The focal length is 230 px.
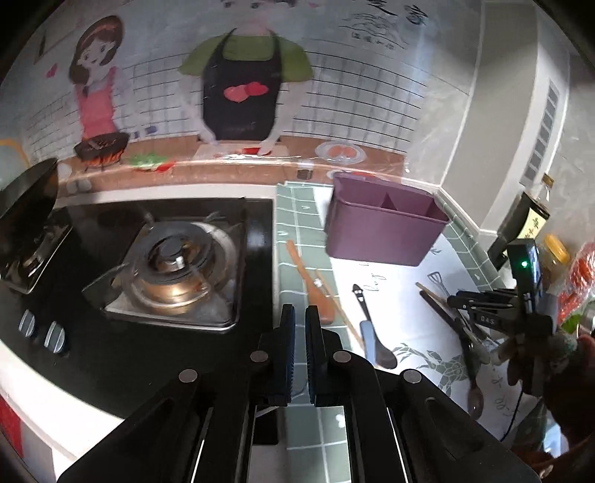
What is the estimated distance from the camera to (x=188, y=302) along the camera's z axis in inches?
10.18

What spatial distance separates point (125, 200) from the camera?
1.372ft

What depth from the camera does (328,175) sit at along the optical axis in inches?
20.05

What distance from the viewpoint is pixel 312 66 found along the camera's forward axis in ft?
1.12

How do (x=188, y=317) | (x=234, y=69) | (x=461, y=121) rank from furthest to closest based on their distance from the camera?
(x=461, y=121) > (x=234, y=69) > (x=188, y=317)

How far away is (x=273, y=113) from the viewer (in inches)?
16.16

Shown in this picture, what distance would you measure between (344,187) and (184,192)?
345 millimetres

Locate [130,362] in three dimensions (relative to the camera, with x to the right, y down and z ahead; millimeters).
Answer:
(-193, 128, 186)

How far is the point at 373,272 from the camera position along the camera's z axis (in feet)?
1.14

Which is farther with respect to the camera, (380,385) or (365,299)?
(365,299)

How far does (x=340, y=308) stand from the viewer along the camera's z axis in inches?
11.50

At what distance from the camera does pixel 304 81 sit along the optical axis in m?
0.36

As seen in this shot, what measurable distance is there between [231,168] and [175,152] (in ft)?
0.48

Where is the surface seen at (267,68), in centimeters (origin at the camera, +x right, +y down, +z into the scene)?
(-6.0, -35.8, 33.9)

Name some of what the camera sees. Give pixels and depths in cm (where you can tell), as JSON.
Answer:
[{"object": "blue spoon", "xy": [367, 338], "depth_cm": 26.1}, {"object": "dark pan", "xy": [26, 200]}, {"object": "black spoon", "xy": [385, 354], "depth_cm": 24.5}, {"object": "purple divided holder", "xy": [383, 233], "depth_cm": 31.9}, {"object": "gas stove", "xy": [174, 275], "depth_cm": 25.2}, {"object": "wooden spoon", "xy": [316, 290], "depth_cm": 30.3}]

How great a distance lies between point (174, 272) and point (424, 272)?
0.39 meters

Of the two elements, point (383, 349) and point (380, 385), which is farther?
point (383, 349)

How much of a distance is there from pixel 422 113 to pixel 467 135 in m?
0.14
